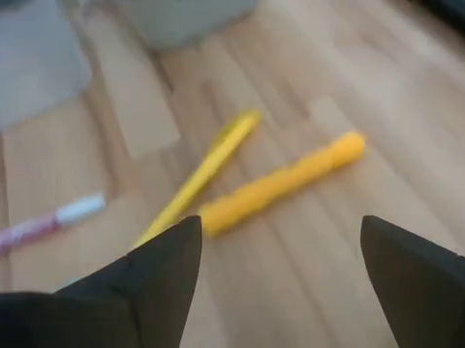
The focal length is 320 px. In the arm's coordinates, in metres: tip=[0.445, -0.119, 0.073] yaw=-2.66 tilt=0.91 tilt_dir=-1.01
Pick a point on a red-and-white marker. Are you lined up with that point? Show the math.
Red-and-white marker: at (25, 232)
Spot straight below the gripper: (287, 284)
Error right in the image ≈ -0.170 m
Error up in the image ≈ 0.035 m
Image right, in the arm's axes = (cos(yaw), sin(yaw)) = (cos(-2.66), sin(-2.66)) = (-0.886, -0.463)
Image up, in the arm's axes = (-sin(yaw), cos(yaw)) = (0.463, -0.886)
Move = error right × image right + error up × image up = -0.170 × (-0.886, -0.463) + 0.035 × (0.463, -0.886) = (0.167, 0.048) m
New position = tip + move = (0.445, -0.119) + (0.167, 0.048) = (0.612, -0.071) m
Distance to move = √(0.167² + 0.048²) = 0.174 m
Lined up (within 0.02 m)? 0.174 ≥ 0.02, so no
